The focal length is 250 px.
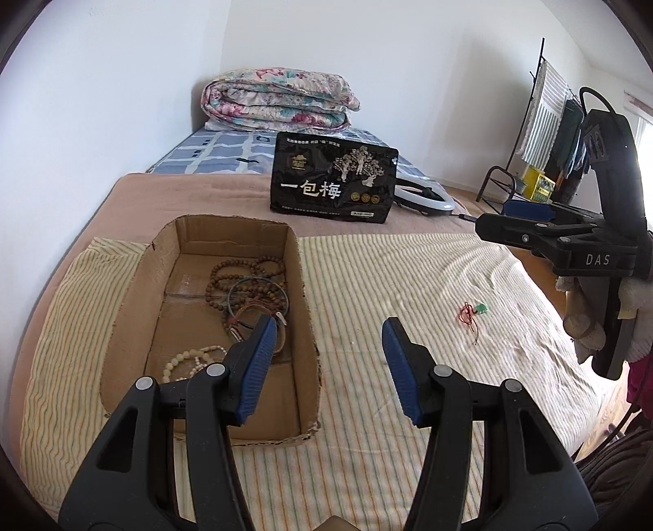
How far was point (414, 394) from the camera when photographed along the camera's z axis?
65 mm

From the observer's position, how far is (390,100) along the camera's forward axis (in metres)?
1.471

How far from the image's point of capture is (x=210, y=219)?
0.989 ft

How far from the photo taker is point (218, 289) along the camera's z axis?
283 mm

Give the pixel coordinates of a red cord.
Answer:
(473, 312)

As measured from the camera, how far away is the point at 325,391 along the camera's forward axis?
220mm

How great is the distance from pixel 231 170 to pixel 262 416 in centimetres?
59.3

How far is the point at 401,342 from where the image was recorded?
0.289 feet

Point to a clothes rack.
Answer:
[532, 89]

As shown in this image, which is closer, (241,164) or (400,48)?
(241,164)

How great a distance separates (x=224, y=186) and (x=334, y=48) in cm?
136.7

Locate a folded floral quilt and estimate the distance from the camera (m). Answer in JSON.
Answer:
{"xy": [278, 97], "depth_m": 0.967}

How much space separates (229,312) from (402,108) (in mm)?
1809

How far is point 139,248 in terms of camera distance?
0.305 metres

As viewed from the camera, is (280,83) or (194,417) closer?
(194,417)

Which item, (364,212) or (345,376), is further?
(364,212)

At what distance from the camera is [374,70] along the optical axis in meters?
1.311

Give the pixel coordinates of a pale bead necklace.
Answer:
[192, 360]

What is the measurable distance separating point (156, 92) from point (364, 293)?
820mm

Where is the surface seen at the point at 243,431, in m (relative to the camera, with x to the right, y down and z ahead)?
(-0.072, 0.149, 0.170)

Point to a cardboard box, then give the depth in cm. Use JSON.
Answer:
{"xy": [296, 294], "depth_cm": 26.0}

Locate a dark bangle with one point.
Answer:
(257, 298)

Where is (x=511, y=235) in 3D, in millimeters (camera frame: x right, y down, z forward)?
(116, -14, 127)
